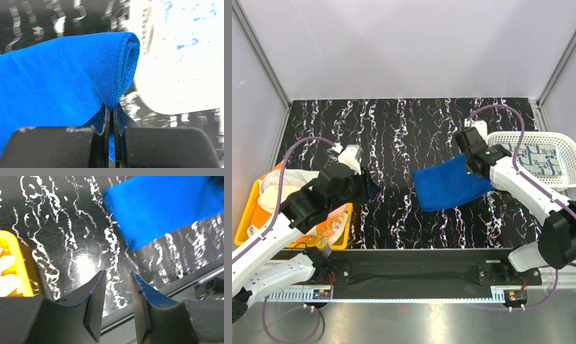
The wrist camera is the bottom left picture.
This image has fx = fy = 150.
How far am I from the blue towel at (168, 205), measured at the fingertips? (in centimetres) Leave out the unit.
29.0

